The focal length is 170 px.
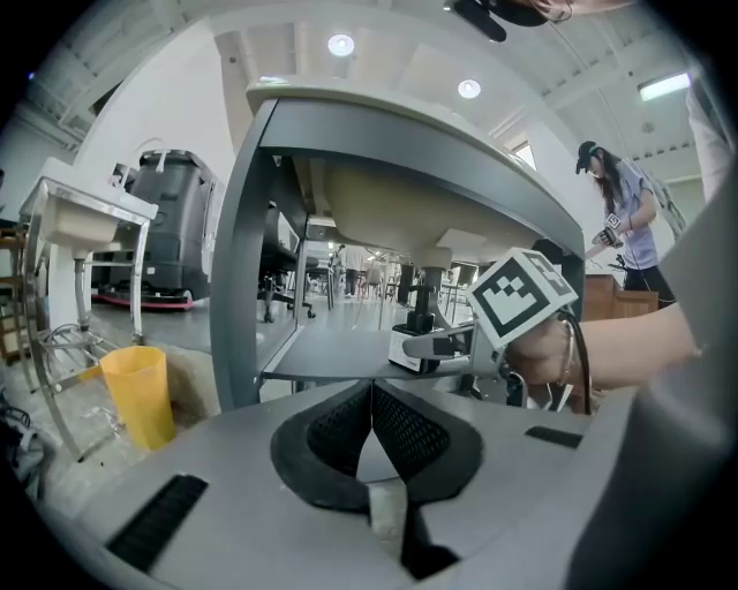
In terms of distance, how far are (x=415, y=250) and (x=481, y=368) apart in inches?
10.56

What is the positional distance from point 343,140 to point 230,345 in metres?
0.214

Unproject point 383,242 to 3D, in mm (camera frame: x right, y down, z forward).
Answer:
(28, -112, 356)

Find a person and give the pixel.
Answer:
(617,218)

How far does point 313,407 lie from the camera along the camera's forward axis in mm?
70

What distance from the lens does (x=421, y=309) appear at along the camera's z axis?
0.905 ft

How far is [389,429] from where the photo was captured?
8.3 centimetres

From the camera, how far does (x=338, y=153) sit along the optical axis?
0.133 meters

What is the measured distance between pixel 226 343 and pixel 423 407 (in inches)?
6.12

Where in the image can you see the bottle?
[404, 350]

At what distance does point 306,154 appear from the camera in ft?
0.435

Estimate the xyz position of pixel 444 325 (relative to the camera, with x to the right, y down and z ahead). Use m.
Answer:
(0.160, 0.064, 0.355)

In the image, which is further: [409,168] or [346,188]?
[346,188]

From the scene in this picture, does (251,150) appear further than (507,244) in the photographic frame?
No

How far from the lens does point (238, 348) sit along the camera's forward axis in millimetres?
140

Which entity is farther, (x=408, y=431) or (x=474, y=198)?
(x=474, y=198)

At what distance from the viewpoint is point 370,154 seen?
13.8cm

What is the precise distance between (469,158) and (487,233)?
139 millimetres

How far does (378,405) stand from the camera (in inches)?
3.68
